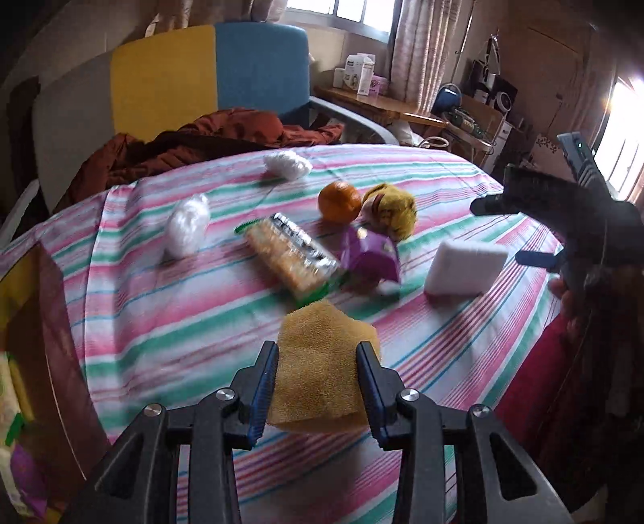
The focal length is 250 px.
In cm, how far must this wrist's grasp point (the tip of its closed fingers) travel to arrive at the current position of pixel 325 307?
2.1

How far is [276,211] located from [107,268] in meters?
0.205

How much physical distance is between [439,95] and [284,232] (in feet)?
6.269

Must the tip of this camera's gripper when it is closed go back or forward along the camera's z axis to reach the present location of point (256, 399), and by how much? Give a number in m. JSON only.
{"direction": "back", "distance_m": 0.055}

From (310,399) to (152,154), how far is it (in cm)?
52.4

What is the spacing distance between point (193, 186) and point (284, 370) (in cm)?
28.9

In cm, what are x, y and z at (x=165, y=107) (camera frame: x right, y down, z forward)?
(-49.2, -56.6, 54.3)

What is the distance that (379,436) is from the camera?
0.065 metres

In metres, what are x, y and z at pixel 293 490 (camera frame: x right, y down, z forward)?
(-0.014, 0.124, 0.108)

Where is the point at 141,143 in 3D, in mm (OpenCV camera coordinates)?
(-367, -289, 361)

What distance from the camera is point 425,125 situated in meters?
1.019

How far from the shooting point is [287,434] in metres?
0.131

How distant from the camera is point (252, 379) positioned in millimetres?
86

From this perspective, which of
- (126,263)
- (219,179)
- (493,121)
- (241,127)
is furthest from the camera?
(493,121)

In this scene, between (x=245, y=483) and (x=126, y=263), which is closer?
(x=245, y=483)

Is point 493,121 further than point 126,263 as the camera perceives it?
Yes

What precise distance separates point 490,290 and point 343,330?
0.746 ft

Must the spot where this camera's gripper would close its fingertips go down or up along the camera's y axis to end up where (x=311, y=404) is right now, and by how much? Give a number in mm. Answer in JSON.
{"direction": "down", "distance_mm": 20}

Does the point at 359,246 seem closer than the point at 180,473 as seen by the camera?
No

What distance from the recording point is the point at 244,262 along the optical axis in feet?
0.714

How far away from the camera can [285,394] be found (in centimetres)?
10.5

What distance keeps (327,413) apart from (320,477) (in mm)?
63

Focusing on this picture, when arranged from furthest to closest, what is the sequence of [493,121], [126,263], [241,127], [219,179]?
[493,121], [241,127], [219,179], [126,263]

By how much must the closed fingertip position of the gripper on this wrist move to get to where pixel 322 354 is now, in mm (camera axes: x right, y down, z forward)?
(3, 0, -17)

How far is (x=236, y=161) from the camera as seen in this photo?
1.136 ft

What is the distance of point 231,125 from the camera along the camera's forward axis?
16.44 inches

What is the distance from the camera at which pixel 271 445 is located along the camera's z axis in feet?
0.411
